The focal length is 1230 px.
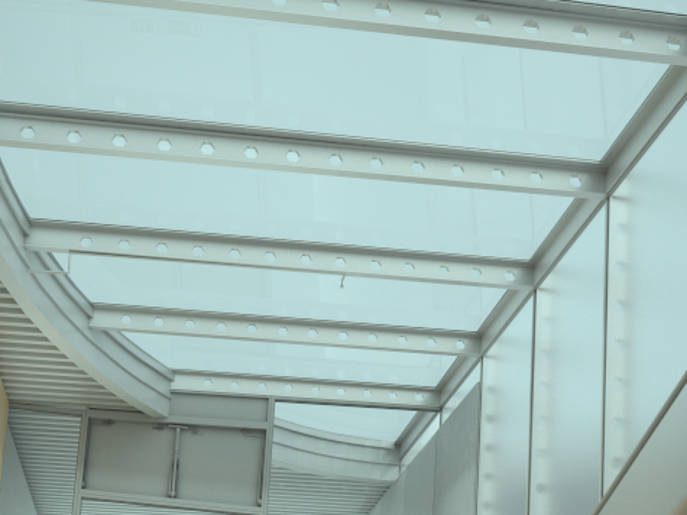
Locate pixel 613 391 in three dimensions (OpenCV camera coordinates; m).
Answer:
(1.90, 0.91, 8.74)

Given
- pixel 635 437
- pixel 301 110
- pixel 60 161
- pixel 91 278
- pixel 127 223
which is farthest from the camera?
pixel 91 278

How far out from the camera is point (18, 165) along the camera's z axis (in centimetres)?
976

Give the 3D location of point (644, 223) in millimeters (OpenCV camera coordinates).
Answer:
(2050, -216, 8769)

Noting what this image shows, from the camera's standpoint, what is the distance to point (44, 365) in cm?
1229

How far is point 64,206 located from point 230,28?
2.77m

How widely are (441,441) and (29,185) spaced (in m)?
5.68

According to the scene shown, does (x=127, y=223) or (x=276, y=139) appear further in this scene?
(x=127, y=223)

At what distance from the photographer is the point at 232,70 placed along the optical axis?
863cm

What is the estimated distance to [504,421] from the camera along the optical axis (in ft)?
37.6

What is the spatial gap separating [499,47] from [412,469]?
6.53 metres

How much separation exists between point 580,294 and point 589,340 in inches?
20.3

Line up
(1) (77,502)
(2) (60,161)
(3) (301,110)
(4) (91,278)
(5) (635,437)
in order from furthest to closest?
1. (1) (77,502)
2. (4) (91,278)
3. (2) (60,161)
4. (3) (301,110)
5. (5) (635,437)

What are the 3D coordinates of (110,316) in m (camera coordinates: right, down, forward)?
(-2.23, 0.57, 12.20)

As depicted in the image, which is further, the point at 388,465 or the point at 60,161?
the point at 388,465

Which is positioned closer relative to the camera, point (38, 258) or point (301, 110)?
point (301, 110)

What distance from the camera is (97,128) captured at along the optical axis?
9.15 metres

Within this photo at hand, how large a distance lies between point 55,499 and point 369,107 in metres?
6.21

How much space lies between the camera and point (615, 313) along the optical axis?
9012 mm

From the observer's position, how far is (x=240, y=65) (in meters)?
8.59

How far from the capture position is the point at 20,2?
802 centimetres

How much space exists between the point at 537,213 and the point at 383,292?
199 centimetres

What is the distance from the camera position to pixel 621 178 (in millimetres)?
9382
